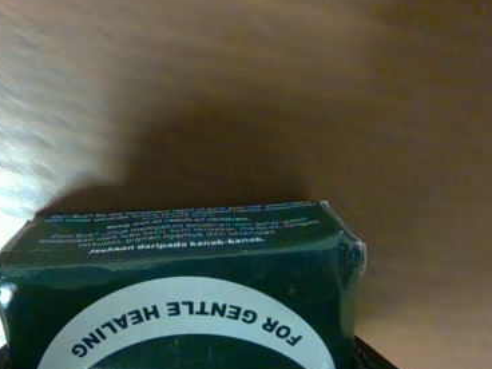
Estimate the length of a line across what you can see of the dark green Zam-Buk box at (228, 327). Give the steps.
Physical size ≈ 5.8 cm
Opposite edges: (4, 327), (352, 327)
Size in pixels = 352 - 4 = 348 px
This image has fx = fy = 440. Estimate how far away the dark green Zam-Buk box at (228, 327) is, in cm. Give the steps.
Depth = focal length · physical size / size in pixels = 440 · 5.8 / 348 = 7.3 cm
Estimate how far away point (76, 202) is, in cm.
9.5
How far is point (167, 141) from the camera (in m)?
0.092
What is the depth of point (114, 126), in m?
0.091
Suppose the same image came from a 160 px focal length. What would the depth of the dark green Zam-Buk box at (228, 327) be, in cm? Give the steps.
Depth = focal length · physical size / size in pixels = 160 · 5.8 / 348 = 2.7 cm
